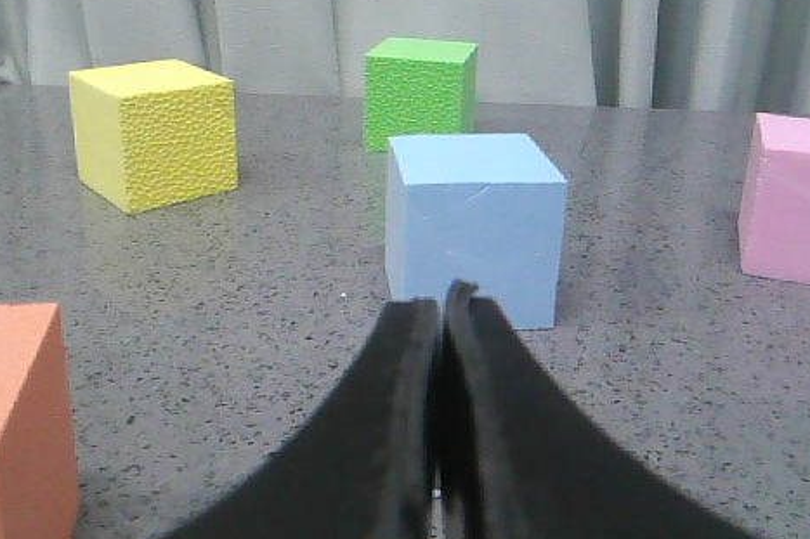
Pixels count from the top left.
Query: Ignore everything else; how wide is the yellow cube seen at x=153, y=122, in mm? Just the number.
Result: 85
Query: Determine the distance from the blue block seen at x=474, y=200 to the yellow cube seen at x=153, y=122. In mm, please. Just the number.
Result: 188
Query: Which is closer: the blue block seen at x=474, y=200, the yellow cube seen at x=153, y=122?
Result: blue block
